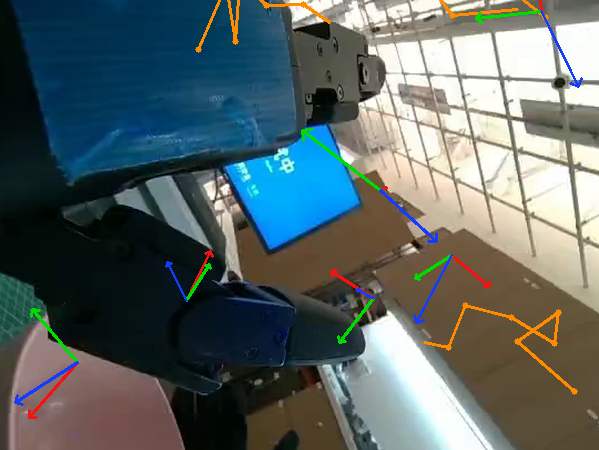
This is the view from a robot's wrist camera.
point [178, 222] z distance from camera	1.1 meters
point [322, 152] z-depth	1.4 meters
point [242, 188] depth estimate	1.3 meters
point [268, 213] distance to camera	1.3 meters
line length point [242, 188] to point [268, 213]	0.1 meters
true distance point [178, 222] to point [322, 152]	0.5 meters
